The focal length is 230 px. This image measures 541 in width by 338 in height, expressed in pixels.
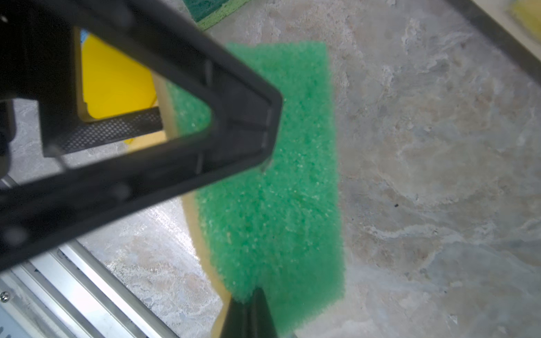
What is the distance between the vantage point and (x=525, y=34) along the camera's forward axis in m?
0.18

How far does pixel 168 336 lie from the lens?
0.732 ft

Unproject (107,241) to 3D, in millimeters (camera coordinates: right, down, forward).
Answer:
(-166, 69, 223)

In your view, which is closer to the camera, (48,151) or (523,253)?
(48,151)

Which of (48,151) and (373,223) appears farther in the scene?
(373,223)

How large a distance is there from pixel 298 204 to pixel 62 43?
104 millimetres

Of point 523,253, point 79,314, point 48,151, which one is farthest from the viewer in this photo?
point 523,253

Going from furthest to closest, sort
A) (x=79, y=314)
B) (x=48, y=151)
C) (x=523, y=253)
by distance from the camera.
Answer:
(x=523, y=253), (x=79, y=314), (x=48, y=151)

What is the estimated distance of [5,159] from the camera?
2.85 inches

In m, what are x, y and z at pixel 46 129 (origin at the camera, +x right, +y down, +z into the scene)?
(-0.086, -0.014, 0.081)

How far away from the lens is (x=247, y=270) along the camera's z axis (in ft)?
0.29

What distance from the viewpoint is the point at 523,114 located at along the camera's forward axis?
0.24 metres

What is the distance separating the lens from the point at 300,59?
9.7cm

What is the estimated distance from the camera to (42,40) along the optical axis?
7.2cm

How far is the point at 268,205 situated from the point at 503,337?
289 mm

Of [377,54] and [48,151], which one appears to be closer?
[48,151]

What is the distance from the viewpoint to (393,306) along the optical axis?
0.768 feet

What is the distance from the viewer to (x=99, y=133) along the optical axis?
0.288 ft

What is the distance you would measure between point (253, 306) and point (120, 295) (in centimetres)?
21.7

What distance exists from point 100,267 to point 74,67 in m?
0.22

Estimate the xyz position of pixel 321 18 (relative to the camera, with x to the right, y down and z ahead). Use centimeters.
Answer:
(5.0, -14.2, 24.0)

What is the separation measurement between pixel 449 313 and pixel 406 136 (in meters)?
0.16

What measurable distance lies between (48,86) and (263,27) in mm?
206
